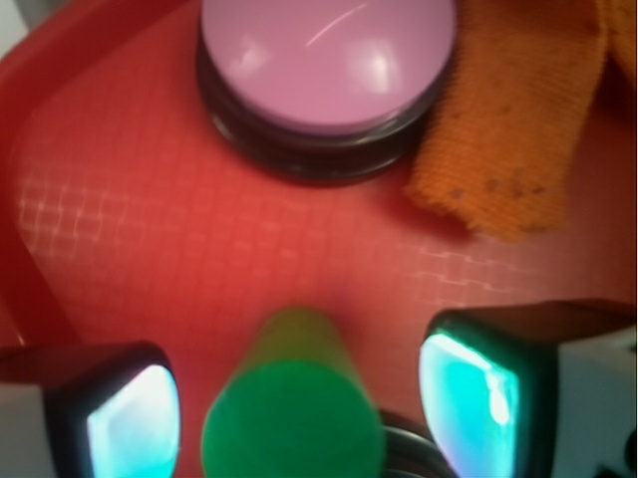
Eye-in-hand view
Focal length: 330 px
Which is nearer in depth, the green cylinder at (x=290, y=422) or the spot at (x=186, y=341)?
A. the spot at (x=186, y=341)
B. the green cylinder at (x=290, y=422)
B

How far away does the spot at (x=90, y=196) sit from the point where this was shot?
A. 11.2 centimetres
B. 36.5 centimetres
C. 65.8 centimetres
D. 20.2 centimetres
A

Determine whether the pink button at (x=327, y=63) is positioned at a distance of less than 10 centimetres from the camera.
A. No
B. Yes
B

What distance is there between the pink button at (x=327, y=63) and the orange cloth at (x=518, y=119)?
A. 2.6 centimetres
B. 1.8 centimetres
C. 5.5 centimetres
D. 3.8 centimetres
C

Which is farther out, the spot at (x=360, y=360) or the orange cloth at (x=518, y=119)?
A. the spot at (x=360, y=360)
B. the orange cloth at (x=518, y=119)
A

